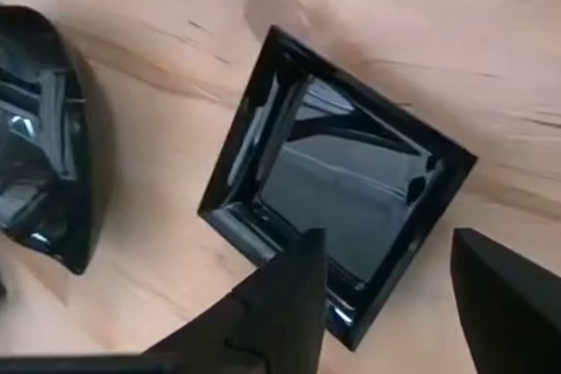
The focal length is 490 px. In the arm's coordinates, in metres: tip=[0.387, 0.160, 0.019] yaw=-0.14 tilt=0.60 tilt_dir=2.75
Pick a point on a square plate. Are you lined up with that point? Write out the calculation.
Square plate: at (338, 199)
Spot straight below the gripper: (424, 226)
Gap right in the picture: about -0.026 m
Gap up in the picture: about 0.001 m
Picture right, in the arm's axes = (cos(yaw), sin(yaw)) = (cos(-0.14), sin(-0.14)) = (0.990, -0.140)
Picture up, in the arm's axes = (-sin(yaw), cos(yaw)) = (0.140, 0.990)
Move = gap right * picture right + gap up * picture up = -0.026 * (0.990, -0.140) + 0.001 * (0.140, 0.990) = (-0.026, 0.005) m
Target = tip + move = (0.387, 0.160) + (-0.026, 0.005) = (0.361, 0.165) m
Length of the move = sqrt((-0.026)^2 + 0.005^2) = 0.026 m
Lined up (within 0.02 m)? 0.026 >= 0.02, so no
